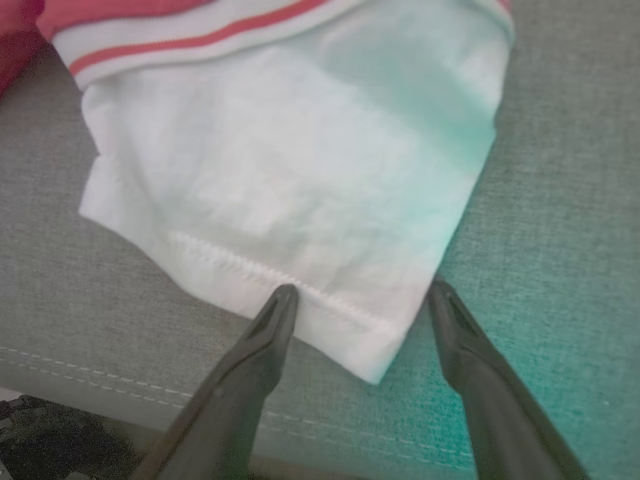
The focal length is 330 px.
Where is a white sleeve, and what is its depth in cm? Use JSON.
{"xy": [289, 153], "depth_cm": 10.0}
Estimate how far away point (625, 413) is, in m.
0.090
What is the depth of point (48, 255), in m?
0.122
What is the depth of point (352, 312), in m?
0.102
